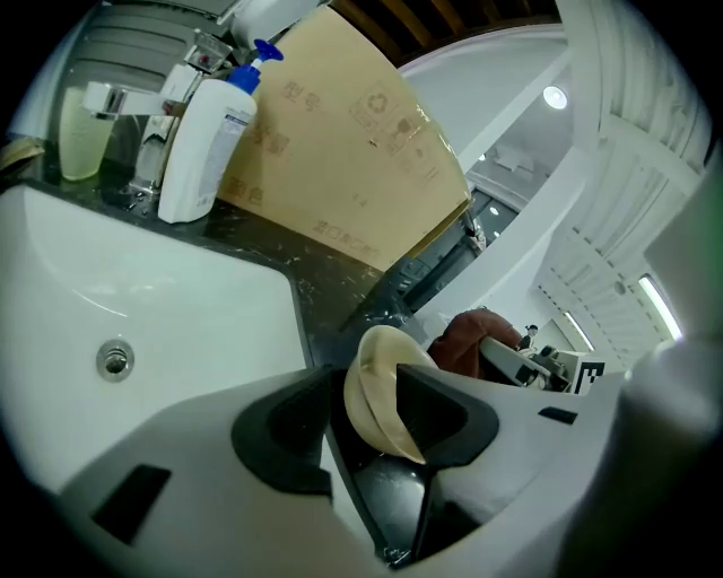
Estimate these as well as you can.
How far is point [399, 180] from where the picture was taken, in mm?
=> Looks like 308 mm.
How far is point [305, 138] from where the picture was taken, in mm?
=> Looks like 201 mm.
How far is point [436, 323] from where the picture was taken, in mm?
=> Looks like 814 mm.
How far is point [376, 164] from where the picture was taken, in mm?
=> Looks like 270 mm.
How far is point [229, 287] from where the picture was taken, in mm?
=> Looks like 146 mm.
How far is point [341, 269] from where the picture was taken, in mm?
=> Looks like 312 mm.
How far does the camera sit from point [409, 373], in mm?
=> Looks like 97 mm.
